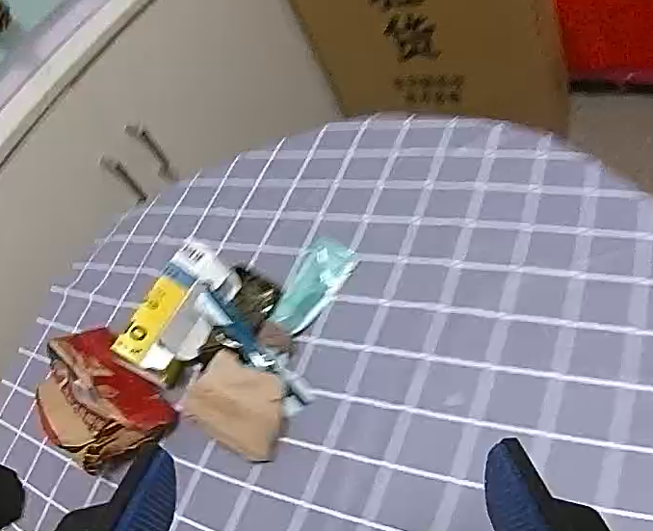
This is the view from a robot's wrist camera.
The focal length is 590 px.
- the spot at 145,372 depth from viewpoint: 39.7 cm
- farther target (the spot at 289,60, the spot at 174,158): the spot at 289,60
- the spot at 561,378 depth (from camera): 29.4 cm
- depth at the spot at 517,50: 101.5 cm
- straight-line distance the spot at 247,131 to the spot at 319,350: 77.7 cm
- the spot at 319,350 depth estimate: 36.7 cm
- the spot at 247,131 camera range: 107.1 cm
